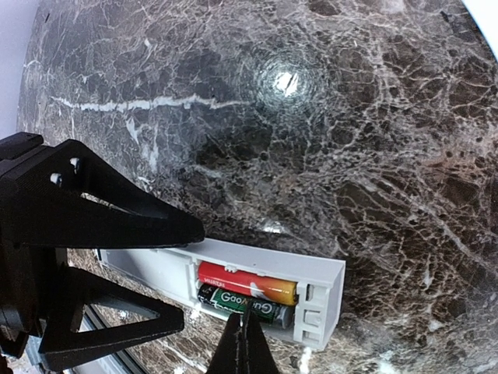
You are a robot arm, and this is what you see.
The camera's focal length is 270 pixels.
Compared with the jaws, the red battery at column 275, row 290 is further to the right in the image.
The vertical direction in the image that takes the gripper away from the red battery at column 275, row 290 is down.
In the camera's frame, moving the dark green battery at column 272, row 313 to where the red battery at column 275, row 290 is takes 0.1cm to the right, 1.0cm up and 0.2cm back.
